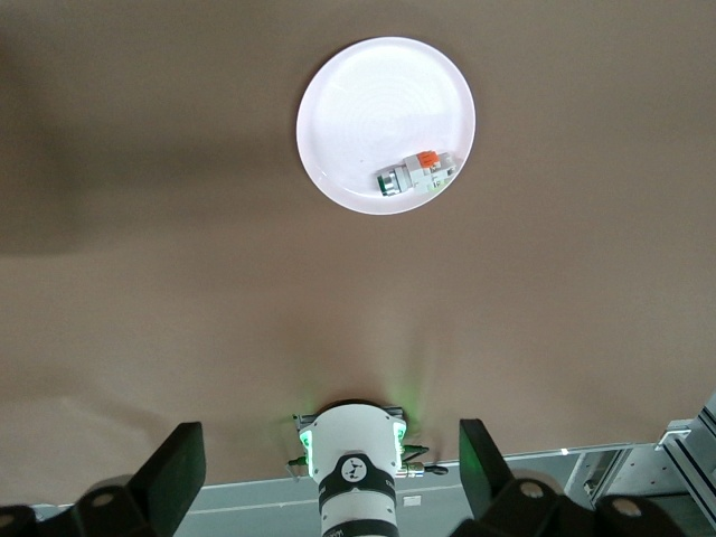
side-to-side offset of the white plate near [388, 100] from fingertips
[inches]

right by 1.7 inches

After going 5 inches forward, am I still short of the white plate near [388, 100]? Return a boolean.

true

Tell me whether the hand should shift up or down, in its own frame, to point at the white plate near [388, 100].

up

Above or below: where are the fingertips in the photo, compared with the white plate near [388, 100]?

below

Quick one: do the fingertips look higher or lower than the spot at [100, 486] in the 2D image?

higher

